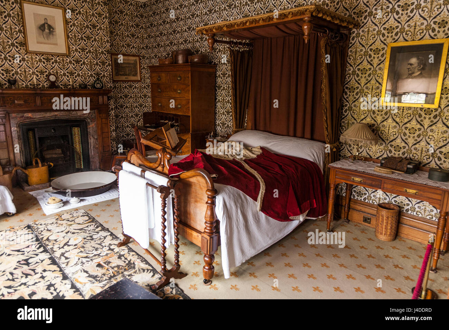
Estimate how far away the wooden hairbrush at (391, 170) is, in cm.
333.0
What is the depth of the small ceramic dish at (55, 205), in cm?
442.2
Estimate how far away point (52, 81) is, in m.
5.531
